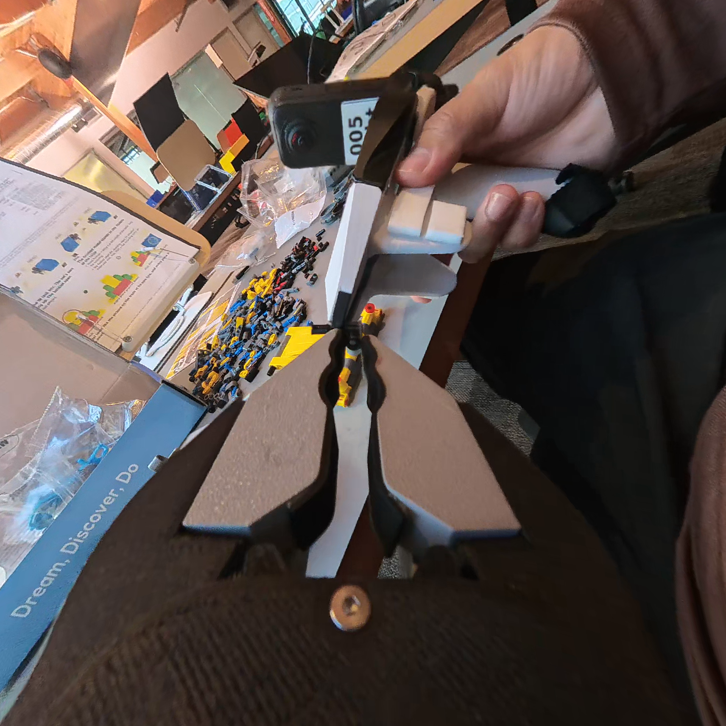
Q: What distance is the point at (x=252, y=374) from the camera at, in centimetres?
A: 35.3 centimeters
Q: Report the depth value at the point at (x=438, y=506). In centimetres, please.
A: 6.8 centimeters
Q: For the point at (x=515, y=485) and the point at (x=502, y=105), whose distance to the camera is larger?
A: the point at (x=502, y=105)
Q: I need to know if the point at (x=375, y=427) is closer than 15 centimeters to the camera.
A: yes
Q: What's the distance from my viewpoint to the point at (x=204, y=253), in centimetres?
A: 67.8 centimeters
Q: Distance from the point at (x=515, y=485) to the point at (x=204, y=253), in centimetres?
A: 74.0 centimeters
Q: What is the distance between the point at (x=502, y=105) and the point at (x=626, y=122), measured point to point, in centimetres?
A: 5.8 centimeters
